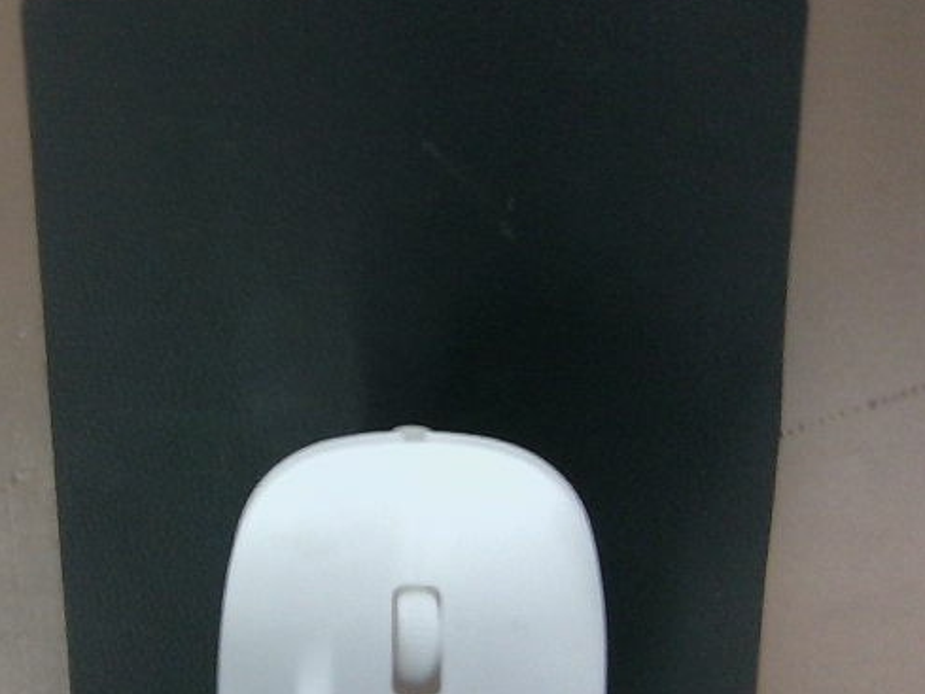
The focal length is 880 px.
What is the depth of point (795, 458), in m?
0.20
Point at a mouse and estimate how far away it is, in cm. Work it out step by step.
Pixel: (411, 679)
Endpoints: (218, 652), (604, 652)
Span in the image = 604 - 218 = 386 px
True span ≈ 6.0 cm
Depth = focal length · true span / span in the image = 880 · 6.0 / 386 = 13.7 cm
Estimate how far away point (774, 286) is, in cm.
19.5
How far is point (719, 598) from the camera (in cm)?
20.8
